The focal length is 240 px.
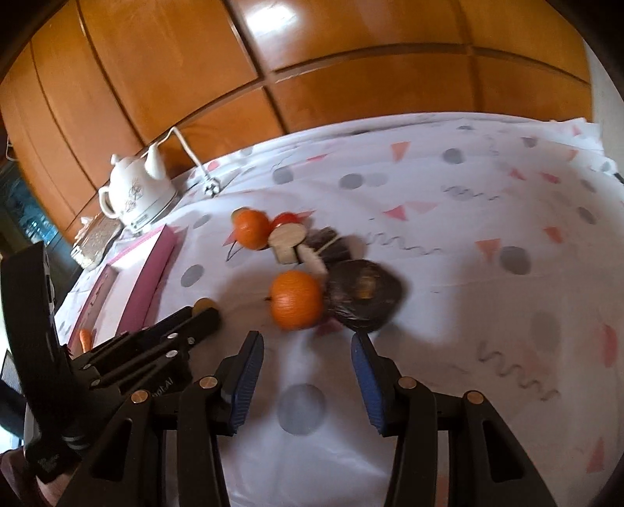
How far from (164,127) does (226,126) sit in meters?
0.177

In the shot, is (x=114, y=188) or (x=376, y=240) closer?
(x=376, y=240)

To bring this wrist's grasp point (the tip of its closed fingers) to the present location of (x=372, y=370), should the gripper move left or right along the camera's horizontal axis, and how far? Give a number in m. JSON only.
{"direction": "right", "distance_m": 0.024}

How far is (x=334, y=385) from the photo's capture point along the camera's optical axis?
0.417 feet

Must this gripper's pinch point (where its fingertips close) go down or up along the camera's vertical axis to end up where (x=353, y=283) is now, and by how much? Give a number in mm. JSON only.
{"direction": "up", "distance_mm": 29}

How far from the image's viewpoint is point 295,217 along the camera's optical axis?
228 millimetres

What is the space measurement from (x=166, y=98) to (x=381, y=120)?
18.38 inches

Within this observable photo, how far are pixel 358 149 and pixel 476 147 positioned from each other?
16.4cm

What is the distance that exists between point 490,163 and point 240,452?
37.9 cm

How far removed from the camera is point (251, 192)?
12.87 inches

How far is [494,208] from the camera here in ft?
0.570

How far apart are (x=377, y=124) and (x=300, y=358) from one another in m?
0.399

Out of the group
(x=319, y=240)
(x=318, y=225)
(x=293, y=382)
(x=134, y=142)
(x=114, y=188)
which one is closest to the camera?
(x=293, y=382)

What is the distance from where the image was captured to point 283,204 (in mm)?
283

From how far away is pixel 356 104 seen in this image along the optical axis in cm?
35.1

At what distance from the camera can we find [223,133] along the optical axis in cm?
43.9

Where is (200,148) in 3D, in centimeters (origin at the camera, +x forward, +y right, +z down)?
(47.0, -24.6, -28.9)

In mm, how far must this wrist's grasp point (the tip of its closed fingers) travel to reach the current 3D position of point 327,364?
24

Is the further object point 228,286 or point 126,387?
point 228,286

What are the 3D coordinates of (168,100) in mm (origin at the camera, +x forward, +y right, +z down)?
(372, -310, -387)

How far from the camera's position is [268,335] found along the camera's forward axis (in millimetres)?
166

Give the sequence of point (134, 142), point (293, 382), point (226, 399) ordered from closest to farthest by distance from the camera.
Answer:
point (226, 399) < point (293, 382) < point (134, 142)

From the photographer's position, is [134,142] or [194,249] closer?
[194,249]

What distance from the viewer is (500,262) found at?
5.42 inches

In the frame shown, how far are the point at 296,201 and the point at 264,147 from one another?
21.6 cm

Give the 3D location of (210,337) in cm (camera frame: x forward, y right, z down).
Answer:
(17.9, -7.8, 5.4)

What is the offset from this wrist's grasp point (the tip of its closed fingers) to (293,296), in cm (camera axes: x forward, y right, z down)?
(1.4, -0.9, -2.2)
